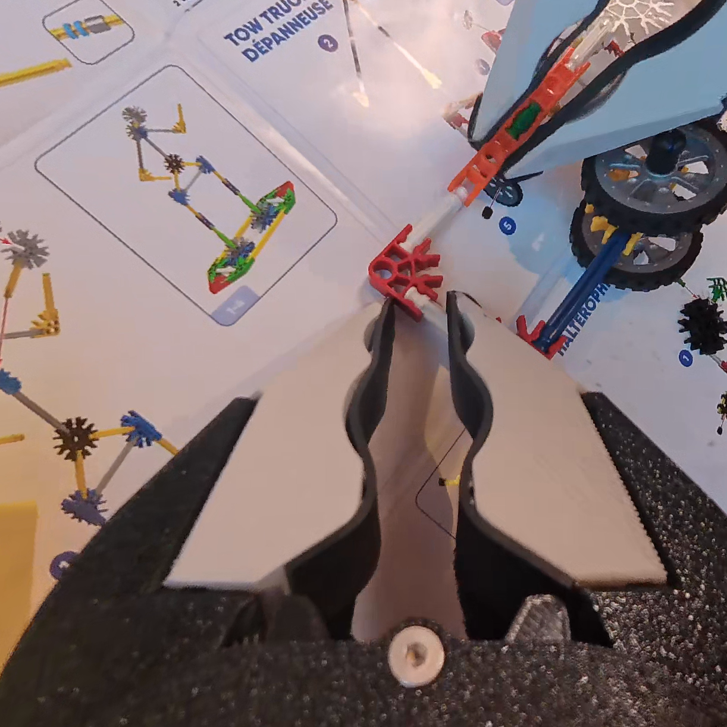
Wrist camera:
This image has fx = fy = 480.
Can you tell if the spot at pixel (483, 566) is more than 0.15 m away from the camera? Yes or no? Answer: no
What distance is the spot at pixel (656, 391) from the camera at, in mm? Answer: I'd estimate 168 mm.
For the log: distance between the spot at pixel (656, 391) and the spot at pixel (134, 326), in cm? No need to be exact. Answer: About 18 cm apart.
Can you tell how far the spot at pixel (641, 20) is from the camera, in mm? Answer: It's about 178 mm away.
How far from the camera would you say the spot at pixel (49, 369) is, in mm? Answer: Roughly 138 mm from the viewpoint.
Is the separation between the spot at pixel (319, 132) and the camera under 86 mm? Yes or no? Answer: no
